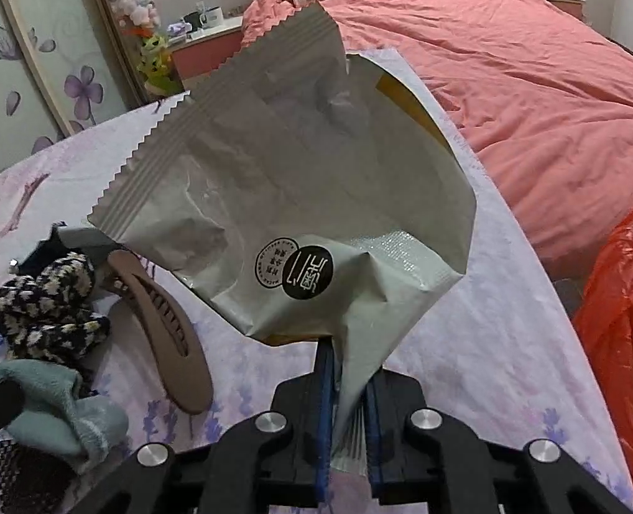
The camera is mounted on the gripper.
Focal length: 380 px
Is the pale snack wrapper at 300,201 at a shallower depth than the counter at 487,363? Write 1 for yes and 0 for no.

1

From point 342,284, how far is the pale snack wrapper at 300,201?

In the real scene, point 342,284 and the pale snack wrapper at 300,201 are separated by 1.1 in, point to point.

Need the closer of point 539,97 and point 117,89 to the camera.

The nearer to the camera, of point 539,97 and point 117,89, is point 539,97.

